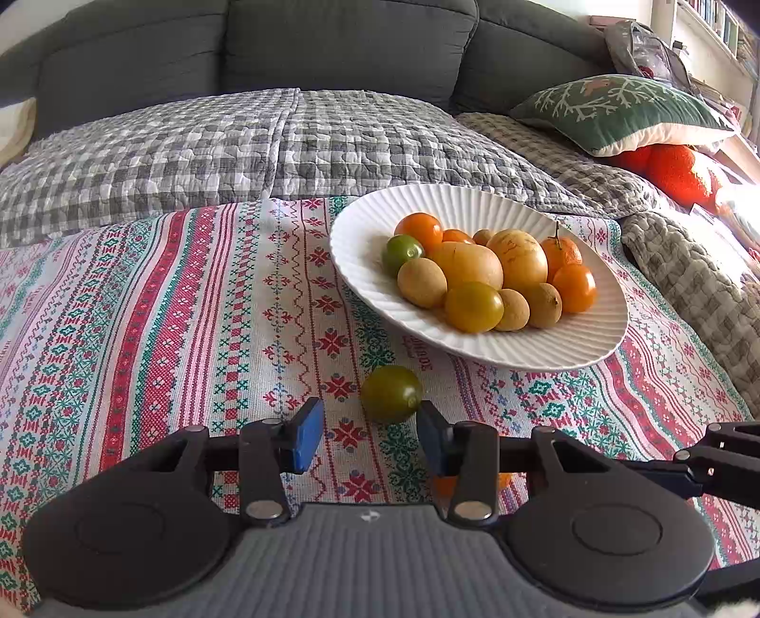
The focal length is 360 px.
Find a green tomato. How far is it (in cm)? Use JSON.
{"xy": [392, 391], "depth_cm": 15.6}
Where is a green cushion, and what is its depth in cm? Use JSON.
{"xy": [611, 114], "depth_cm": 38.0}
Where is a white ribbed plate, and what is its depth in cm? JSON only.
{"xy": [582, 340], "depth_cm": 18.2}
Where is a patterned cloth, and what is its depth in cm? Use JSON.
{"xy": [223, 316], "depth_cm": 20.6}
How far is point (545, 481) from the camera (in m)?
0.07
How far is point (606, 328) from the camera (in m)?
0.18
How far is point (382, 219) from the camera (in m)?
0.26
